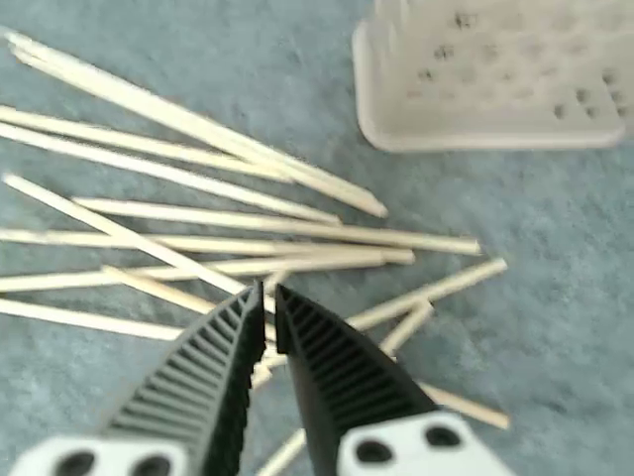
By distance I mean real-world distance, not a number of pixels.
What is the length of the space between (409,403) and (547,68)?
0.458ft

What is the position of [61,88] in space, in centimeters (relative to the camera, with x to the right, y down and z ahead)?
(-12.7, -7.6, 22.4)

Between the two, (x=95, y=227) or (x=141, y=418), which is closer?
(x=141, y=418)

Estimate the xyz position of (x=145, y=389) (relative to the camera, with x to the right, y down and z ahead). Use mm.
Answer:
(-34, 30, 91)

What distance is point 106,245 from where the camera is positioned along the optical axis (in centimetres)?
21.0

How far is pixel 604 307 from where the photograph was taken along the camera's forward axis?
8.78 inches

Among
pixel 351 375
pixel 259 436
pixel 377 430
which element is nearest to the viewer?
pixel 377 430

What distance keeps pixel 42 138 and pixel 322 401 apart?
0.660 ft

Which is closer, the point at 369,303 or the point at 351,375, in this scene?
the point at 351,375

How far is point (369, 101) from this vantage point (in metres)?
0.218

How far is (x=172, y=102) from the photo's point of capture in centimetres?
22.6

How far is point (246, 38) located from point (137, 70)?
0.058 metres

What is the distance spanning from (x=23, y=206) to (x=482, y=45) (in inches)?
8.26

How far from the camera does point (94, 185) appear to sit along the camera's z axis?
8.50 inches

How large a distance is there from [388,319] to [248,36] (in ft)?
0.531

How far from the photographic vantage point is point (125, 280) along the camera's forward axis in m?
0.204

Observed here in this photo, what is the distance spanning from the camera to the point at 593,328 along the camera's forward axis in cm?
22.1

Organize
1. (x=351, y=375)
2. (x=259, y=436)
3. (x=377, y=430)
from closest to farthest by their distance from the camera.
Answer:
(x=377, y=430)
(x=351, y=375)
(x=259, y=436)

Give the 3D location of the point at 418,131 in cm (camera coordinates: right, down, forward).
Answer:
(5.0, -5.3, 21.8)

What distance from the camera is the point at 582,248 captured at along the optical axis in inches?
8.90

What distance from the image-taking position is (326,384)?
0.095 meters

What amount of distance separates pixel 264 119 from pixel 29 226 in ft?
0.403
